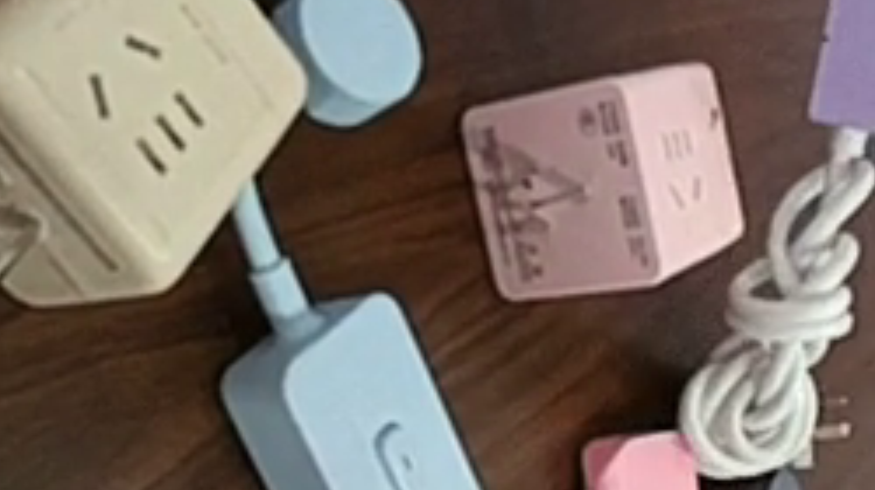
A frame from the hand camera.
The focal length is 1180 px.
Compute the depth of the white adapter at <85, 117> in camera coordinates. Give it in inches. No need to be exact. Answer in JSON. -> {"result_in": 8}
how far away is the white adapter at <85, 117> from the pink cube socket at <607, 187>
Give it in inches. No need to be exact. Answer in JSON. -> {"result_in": 7}
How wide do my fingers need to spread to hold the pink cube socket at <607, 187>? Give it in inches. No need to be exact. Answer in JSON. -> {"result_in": 3}
